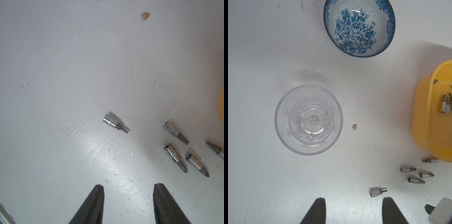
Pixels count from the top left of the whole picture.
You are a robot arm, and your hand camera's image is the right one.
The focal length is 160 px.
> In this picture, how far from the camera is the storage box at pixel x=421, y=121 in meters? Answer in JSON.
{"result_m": 0.272}
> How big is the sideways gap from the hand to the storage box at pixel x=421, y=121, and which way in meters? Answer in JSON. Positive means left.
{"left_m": -0.141}
